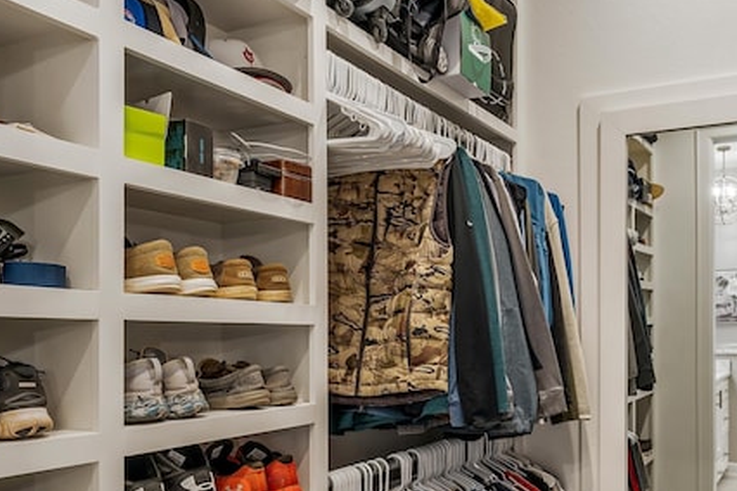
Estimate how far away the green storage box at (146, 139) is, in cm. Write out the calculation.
Edges: (146, 109), (146, 162)
Physical span ≈ 9.8 cm
Span in pixels = 162 - 109 = 53 px
Focal length ≈ 740 px
Distance from the camera = focal length × physical span / span in pixels = 740 × 9.8 / 53 = 136.8 cm
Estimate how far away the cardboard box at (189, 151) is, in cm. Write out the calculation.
Edges: (189, 120), (189, 172)
Physical span ≈ 10.2 cm
Span in pixels = 172 - 120 = 52 px
Distance from the camera = focal length × physical span / span in pixels = 740 × 10.2 / 52 = 145.2 cm
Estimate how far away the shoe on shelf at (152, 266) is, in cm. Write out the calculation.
Edges: (124, 278), (180, 278)
Physical span ≈ 10.3 cm
Span in pixels = 180 - 124 = 56 px
Distance from the camera = focal length × physical span / span in pixels = 740 × 10.3 / 56 = 136.1 cm
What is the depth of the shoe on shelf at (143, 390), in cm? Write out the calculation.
Edges: (140, 356), (147, 423)
Physical span ≈ 12.1 cm
Span in pixels = √((147 - 140)² + (423 - 356)²) = 67 px
Distance from the camera = focal length × physical span / span in pixels = 740 × 12.1 / 67 = 133.6 cm
